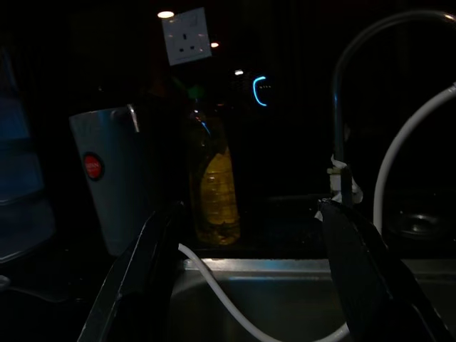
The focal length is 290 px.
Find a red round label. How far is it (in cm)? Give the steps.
Pixel: (94, 167)
Endpoints: (90, 153), (97, 180)
Size in pixels = √((97 - 90)² + (180 - 153)²) = 28 px
Real size ≈ 4.2 cm
Depth = focal length × real size / size in pixels = 290 × 4.2 / 28 = 43.5 cm
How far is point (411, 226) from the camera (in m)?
0.424
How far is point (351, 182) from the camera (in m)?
0.382
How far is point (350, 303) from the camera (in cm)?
7.9
